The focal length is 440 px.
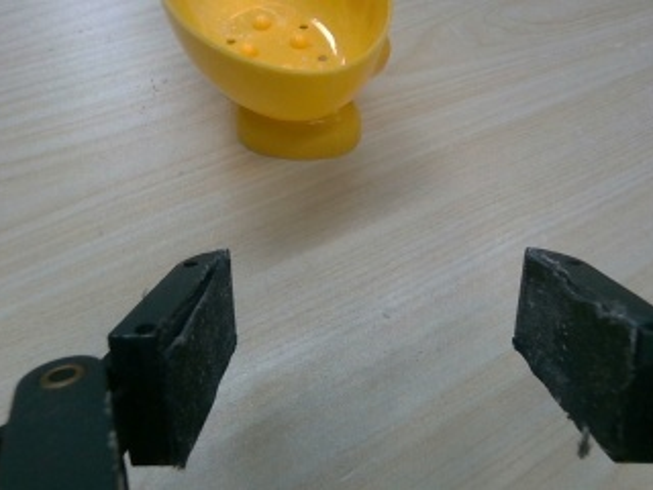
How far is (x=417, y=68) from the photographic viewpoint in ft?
0.710

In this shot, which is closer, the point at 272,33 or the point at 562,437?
the point at 562,437

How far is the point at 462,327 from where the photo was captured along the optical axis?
0.458 ft

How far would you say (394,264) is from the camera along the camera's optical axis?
0.151 meters

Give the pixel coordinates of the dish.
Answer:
(284, 62)

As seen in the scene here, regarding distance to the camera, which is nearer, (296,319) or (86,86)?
(296,319)

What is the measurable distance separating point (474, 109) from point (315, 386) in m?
0.145

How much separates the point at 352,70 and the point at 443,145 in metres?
0.073

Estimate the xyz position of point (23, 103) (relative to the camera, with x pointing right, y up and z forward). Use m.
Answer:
(-0.126, 0.059, 0.188)

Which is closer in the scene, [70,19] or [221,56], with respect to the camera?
[221,56]

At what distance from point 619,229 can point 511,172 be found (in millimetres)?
46

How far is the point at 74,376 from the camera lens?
0.065m

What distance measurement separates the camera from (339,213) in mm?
163

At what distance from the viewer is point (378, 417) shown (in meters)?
0.123

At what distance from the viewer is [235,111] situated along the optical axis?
0.628ft

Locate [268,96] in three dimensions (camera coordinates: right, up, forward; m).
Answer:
(-0.017, 0.044, 0.134)

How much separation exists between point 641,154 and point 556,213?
6.2cm

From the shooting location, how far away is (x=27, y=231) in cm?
15.2
